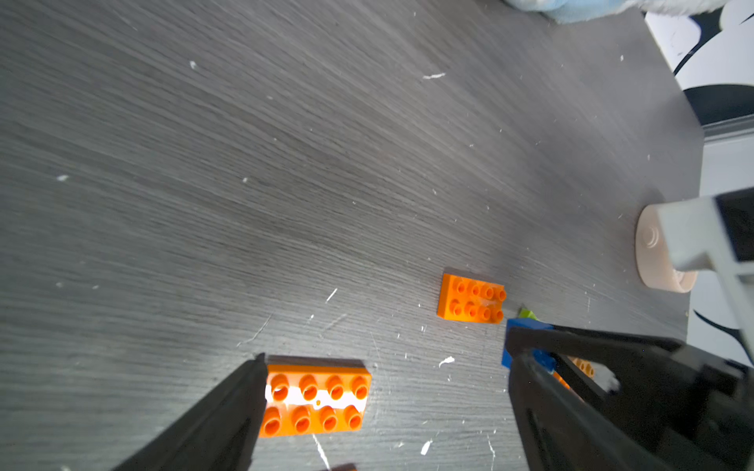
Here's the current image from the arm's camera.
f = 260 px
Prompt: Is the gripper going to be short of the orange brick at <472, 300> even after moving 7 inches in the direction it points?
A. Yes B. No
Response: B

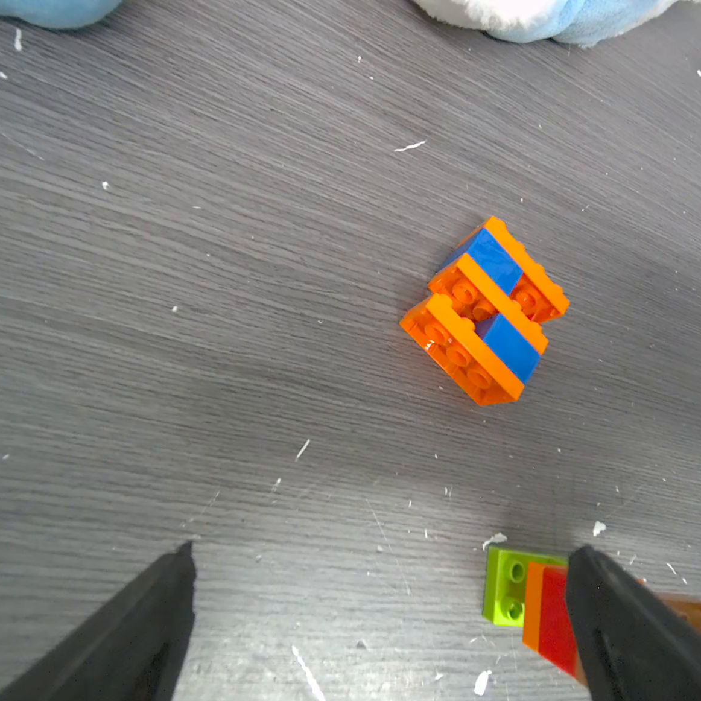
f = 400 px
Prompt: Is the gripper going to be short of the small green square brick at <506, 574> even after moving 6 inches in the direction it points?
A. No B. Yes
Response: A

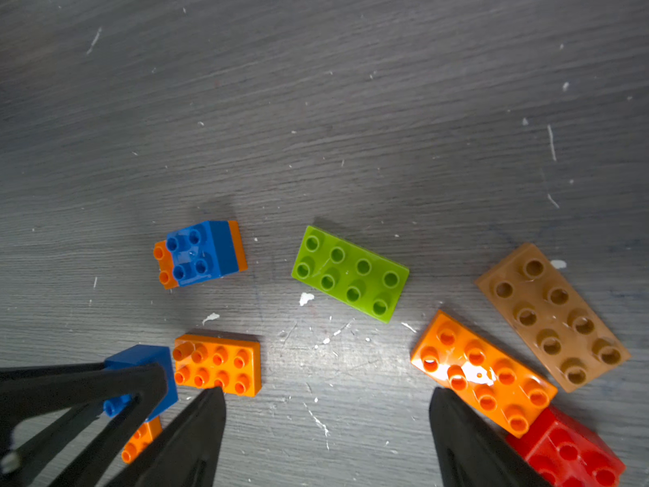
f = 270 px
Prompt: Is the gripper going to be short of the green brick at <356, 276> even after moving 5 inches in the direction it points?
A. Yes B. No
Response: B

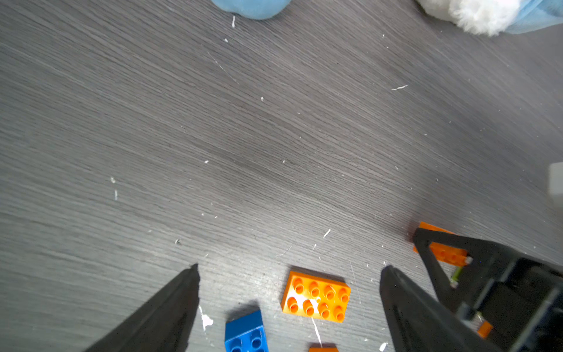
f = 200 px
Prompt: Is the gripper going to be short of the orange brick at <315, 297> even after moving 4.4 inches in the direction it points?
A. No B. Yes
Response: A

